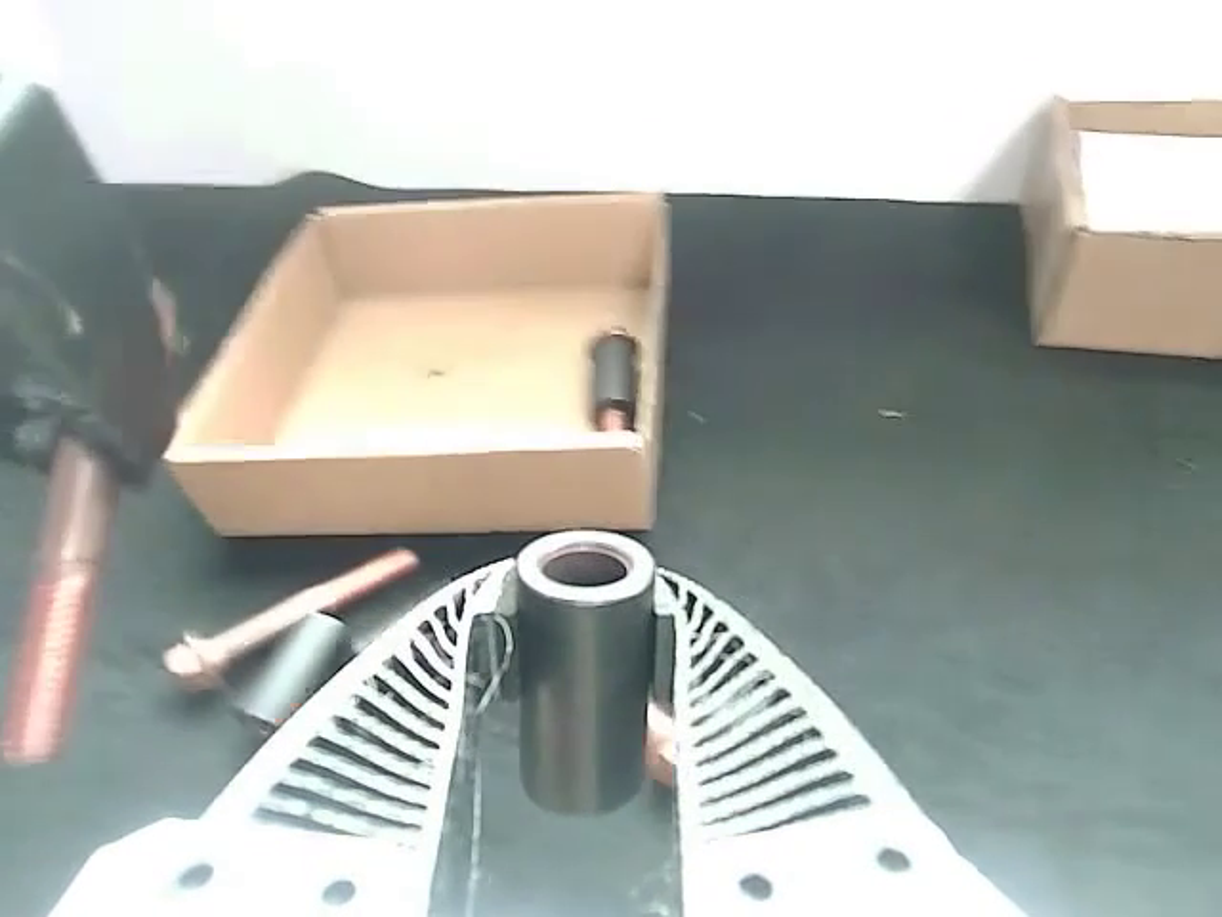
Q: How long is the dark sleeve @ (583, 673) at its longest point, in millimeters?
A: Best guess, 41 mm.
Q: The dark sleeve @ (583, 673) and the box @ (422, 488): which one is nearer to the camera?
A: That would be the dark sleeve.
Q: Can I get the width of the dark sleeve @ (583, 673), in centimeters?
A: About 2 cm across.
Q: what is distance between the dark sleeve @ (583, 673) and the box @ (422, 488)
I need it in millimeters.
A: They're about 173 mm apart.
